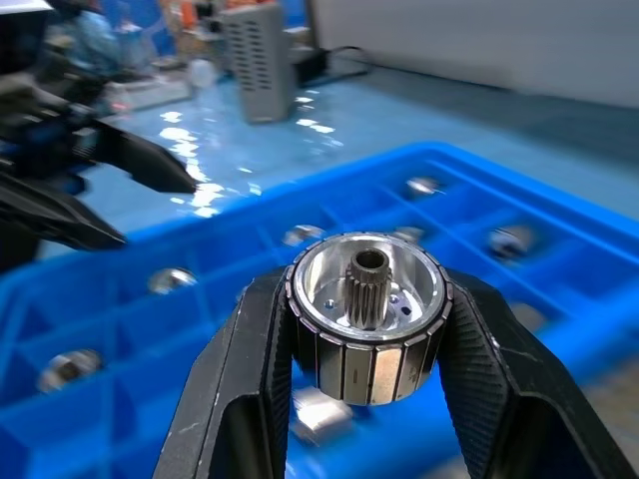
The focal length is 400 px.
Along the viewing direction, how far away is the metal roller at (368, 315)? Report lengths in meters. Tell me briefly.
Maybe 0.082 m.
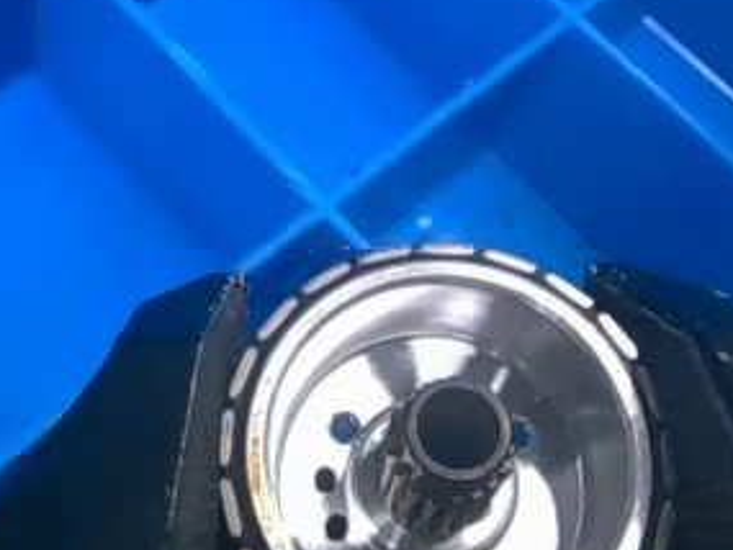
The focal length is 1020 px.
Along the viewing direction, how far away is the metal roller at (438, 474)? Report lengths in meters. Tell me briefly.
Maybe 0.083 m.
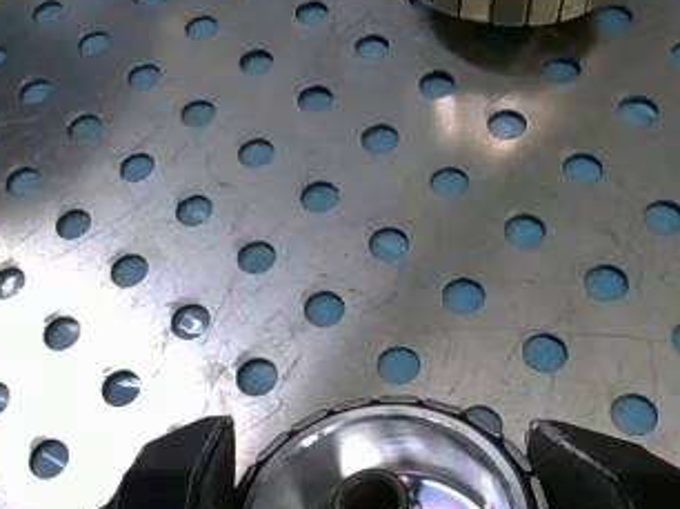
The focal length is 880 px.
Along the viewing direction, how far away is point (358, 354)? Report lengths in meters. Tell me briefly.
Maybe 0.130 m.
